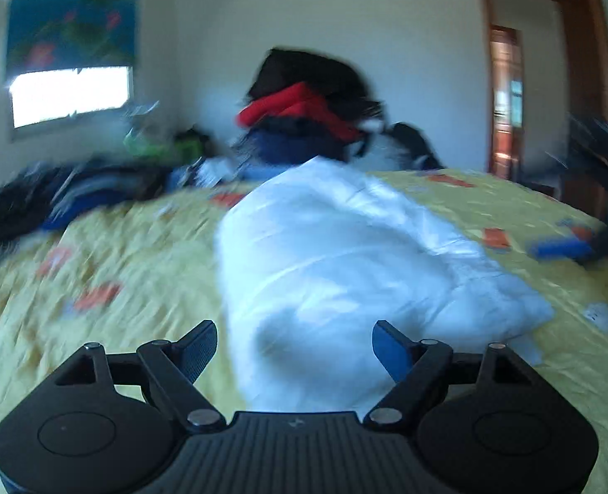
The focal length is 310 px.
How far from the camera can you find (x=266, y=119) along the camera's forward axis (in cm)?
167.4

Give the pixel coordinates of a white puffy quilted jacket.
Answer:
(341, 257)

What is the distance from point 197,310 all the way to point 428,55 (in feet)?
7.39

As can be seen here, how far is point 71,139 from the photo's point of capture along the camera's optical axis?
1.63m

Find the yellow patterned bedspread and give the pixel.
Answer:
[104, 273]

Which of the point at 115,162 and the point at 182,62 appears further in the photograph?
the point at 182,62

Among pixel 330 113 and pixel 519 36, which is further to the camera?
pixel 519 36

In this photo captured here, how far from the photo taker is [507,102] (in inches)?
107.92

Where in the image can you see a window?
(71,95)

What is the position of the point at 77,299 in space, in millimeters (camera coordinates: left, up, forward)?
(290, -67, 319)

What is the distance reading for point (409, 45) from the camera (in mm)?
1778

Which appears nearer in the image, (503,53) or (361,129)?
(361,129)

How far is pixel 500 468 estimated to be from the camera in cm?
3.8

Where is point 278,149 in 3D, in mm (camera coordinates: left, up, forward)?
(133, 521, 1618)

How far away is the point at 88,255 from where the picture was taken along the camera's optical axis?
42.4 cm

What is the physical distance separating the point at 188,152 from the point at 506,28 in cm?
368.7

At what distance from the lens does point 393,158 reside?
1.75m

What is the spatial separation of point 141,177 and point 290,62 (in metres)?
1.36

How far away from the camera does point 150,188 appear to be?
2.484ft

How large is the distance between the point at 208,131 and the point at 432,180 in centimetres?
234.2
